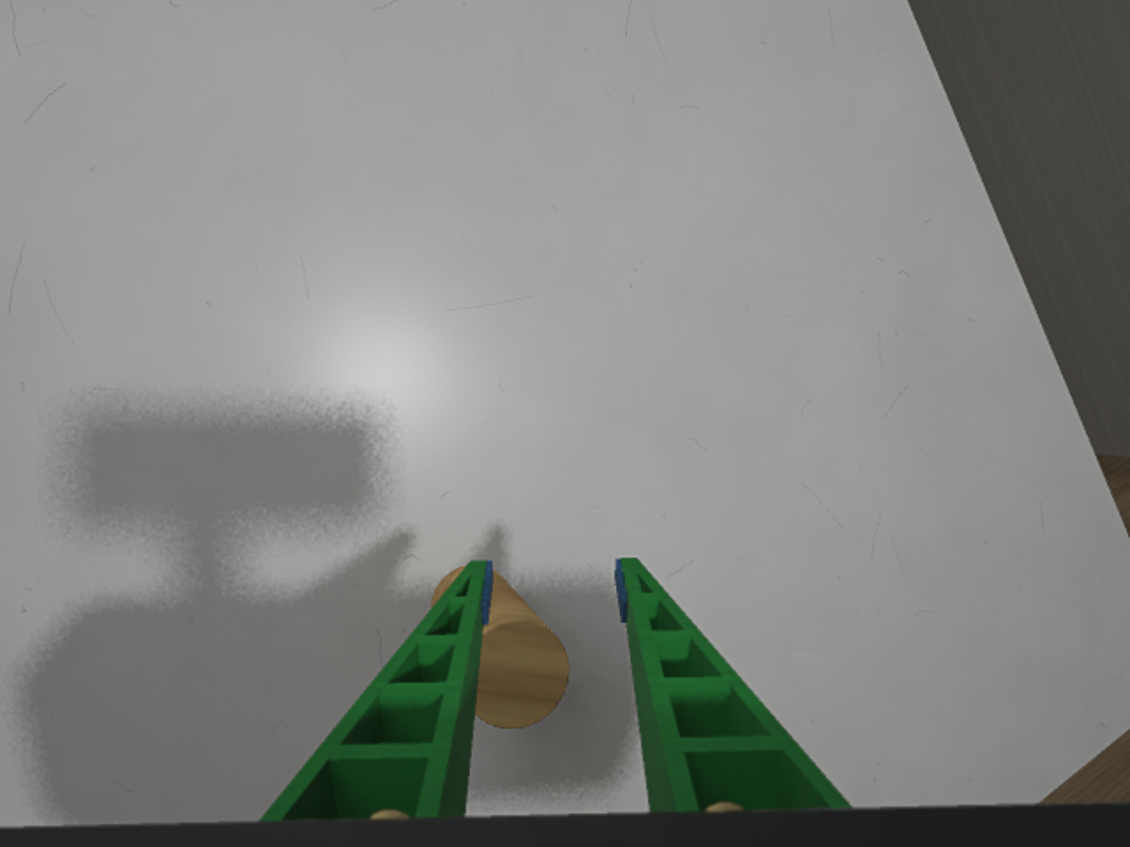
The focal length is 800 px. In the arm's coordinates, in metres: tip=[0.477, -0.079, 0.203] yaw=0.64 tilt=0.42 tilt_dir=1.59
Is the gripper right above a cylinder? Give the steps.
Cylinder: pixel (516, 660)
Spot straight below the gripper: (460, 495)
Gap right in the picture ≈ 0.004 m
Gap up in the picture ≈ -0.038 m
Picture right, in the arm's axes = (cos(yaw), sin(yaw)) = (cos(0.64), sin(0.64)) = (0.802, 0.597)
Picture up, in the arm's axes = (-sin(yaw), cos(yaw)) = (-0.597, 0.802)
Move = gap right × picture right + gap up × picture up = 0.004 × (0.802, 0.597) + (-0.038) × (-0.597, 0.802) = (0.026, -0.028) m
New position = tip + move = (0.477, -0.079) + (0.026, -0.028) = (0.503, -0.107) m
Length of the move = √(0.026² + (-0.028)²) = 0.038 m
Lined up (within 0.02 m)? 0.038 ≥ 0.02, so no
